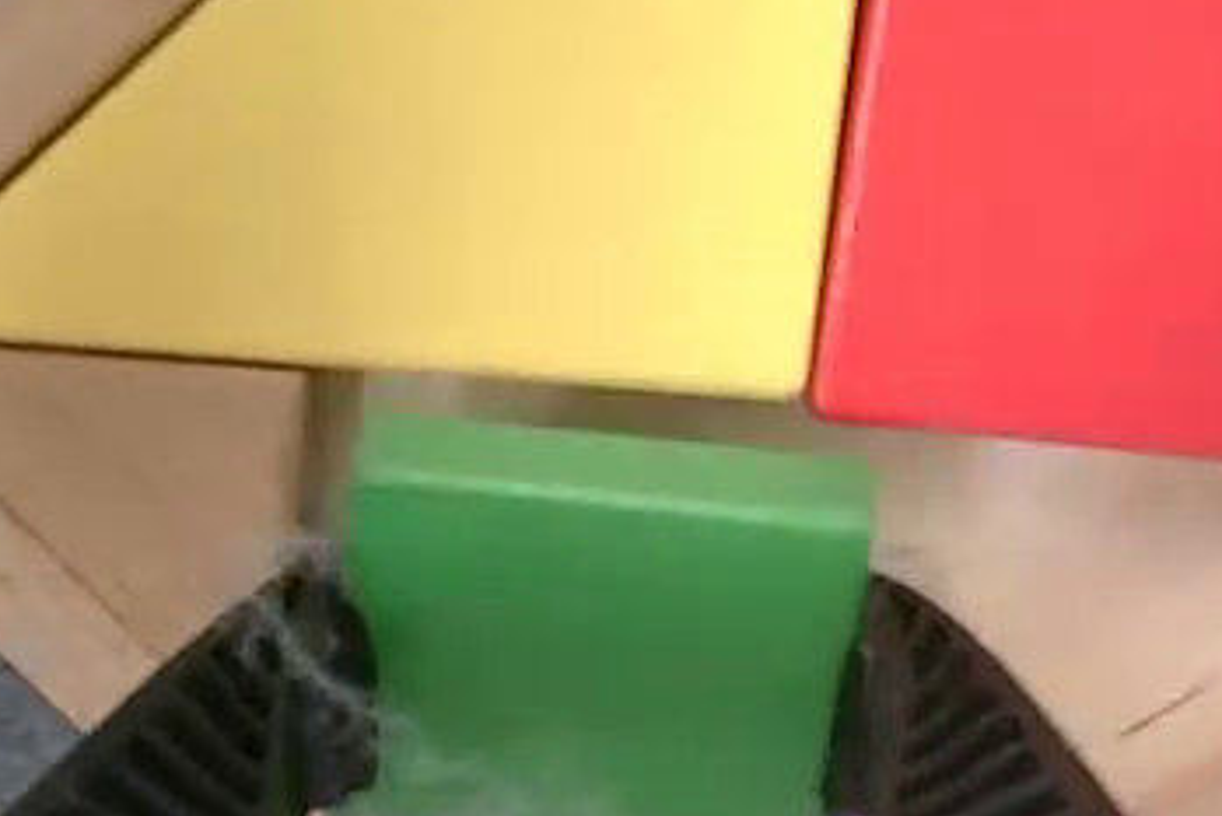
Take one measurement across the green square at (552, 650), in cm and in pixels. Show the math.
True size ≈ 3.3 cm
Endpoints: (373, 631), (839, 682)
Size in the image = √((839 - 373)² + (682 - 631)²) = 469 px
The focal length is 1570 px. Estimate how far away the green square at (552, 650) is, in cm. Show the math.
Distance = focal length × true size / size in the image = 1570 × 3.3 / 469 = 11.0 cm
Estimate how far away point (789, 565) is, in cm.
10.8
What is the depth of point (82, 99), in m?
0.113
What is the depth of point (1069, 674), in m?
0.130
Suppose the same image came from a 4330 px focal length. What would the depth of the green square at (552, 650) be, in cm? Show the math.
Distance = focal length × true size / size in the image = 4330 × 3.3 / 469 = 30.5 cm
